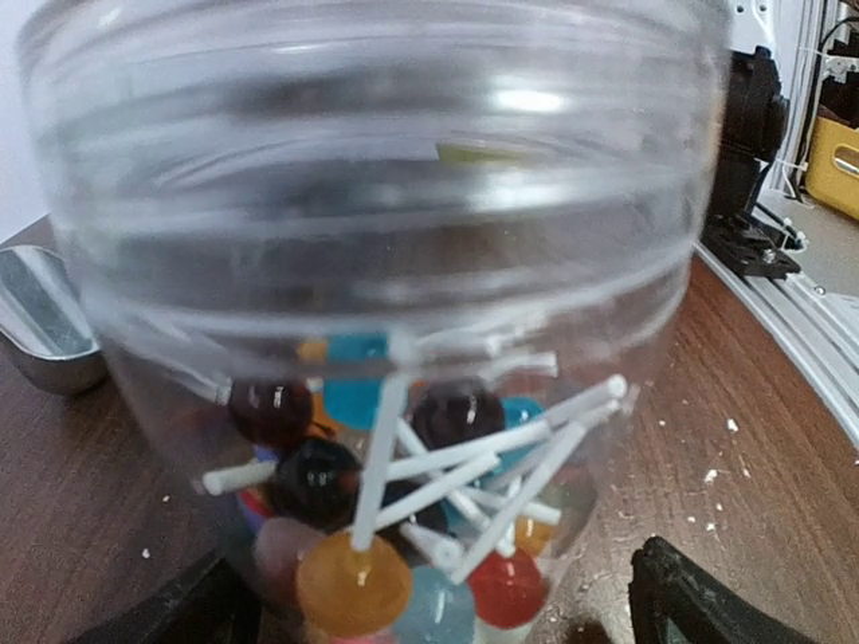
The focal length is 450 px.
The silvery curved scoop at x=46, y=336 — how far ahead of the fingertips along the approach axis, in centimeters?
7.6
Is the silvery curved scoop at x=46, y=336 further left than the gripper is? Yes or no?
Yes
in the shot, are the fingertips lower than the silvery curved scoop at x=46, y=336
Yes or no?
Yes
